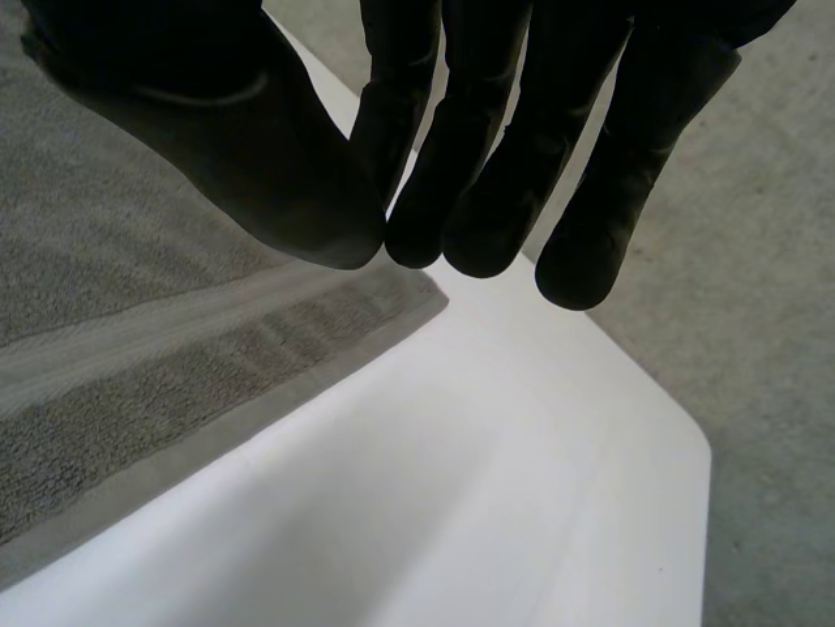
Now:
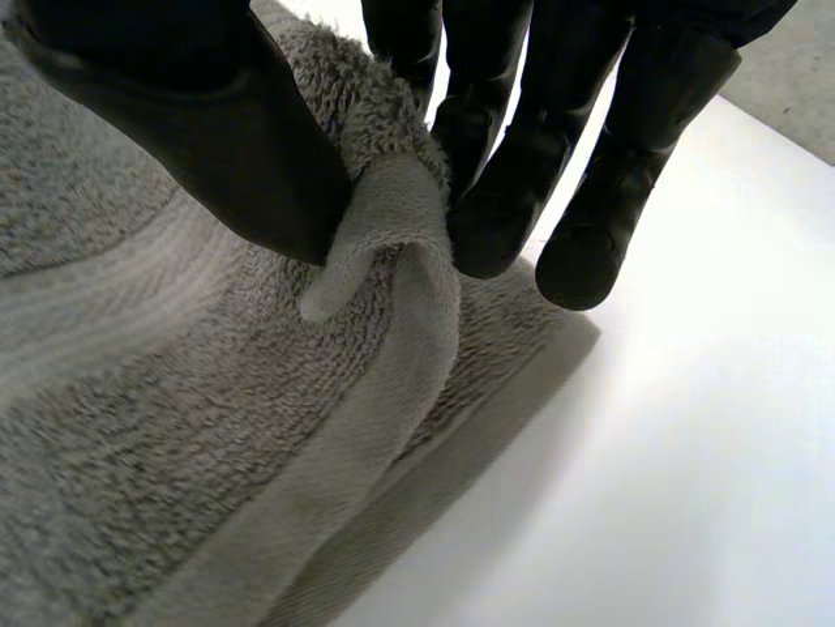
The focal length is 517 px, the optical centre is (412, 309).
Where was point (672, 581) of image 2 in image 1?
[454, 581]
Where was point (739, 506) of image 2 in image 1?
[497, 546]
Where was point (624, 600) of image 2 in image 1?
[428, 588]
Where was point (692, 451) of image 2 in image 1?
[476, 515]
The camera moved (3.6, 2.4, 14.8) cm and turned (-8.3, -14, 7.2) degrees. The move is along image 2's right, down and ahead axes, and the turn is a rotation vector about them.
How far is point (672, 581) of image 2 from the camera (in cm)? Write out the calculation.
Match in image 1: (454, 581)
Lens distortion: small
Corrected for the turn = (454, 581) rotated by (8.3, 14, -7.2) degrees = (609, 489)
Disparity in y = 489 - 581 = -92 px
Pixels from centre = 489 - 309 = 180 px
Depth = (focal length * move down - pixels from centre * move ahead) / disparity = (517 * 2.4 - 180 * 14.8) / (-92) = (1240.8 - 2664) / (-92) = -1423.2 / (-92) = 15.5 cm
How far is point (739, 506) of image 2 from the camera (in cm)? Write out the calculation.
Match in image 1: (497, 546)
Lens distortion: small
Corrected for the turn = (497, 546) rotated by (8.3, 14, -7.2) degrees = (652, 454)
Disparity in x = 652 - 739 = -87 px
Pixels from centre = 652 - 412 = 240 px
Depth = (focal length * move right - pixels from centre * move ahead) / disparity = (517 * 3.6 - 240 * 14.8) / (-87) = (1861.2 - 3552) / (-87) = -1690.8 / (-87) = 19.4 cm
